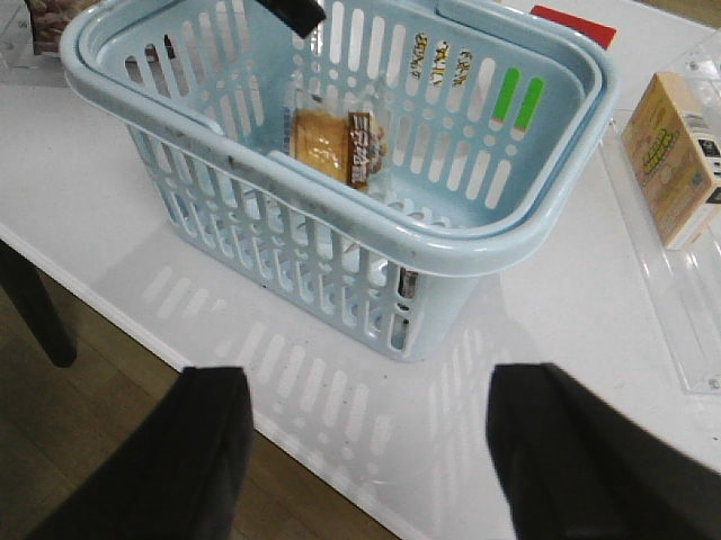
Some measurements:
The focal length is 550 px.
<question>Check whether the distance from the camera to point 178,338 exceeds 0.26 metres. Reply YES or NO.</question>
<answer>YES</answer>
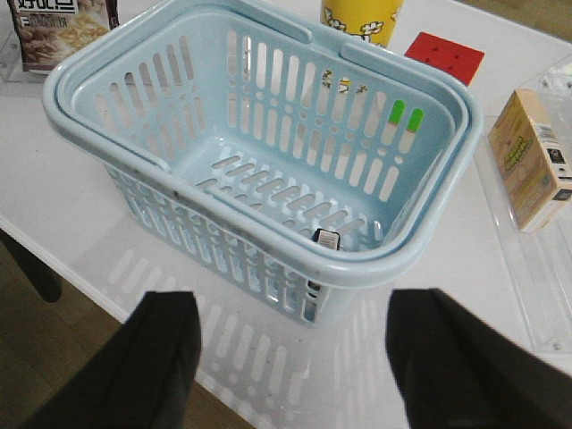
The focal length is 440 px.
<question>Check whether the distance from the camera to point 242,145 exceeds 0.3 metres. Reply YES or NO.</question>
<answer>YES</answer>
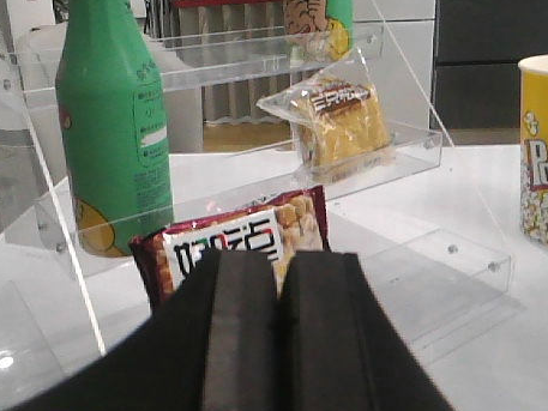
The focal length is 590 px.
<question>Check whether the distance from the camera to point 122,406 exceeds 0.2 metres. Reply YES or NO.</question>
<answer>NO</answer>
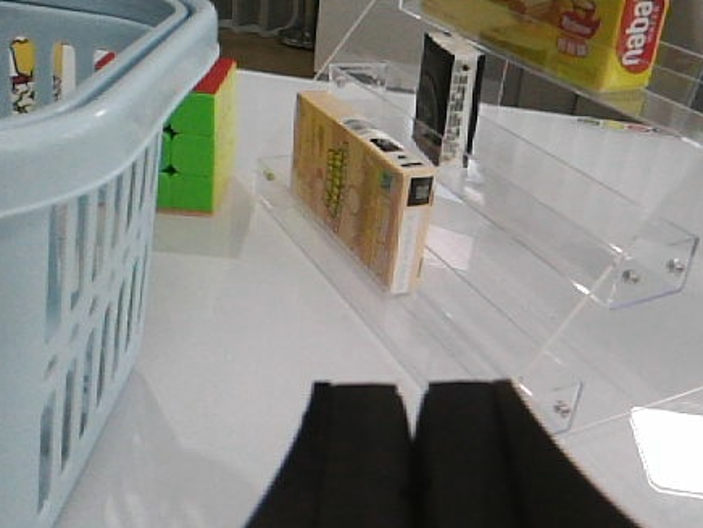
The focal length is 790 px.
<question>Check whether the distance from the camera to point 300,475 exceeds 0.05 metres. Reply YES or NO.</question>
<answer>YES</answer>
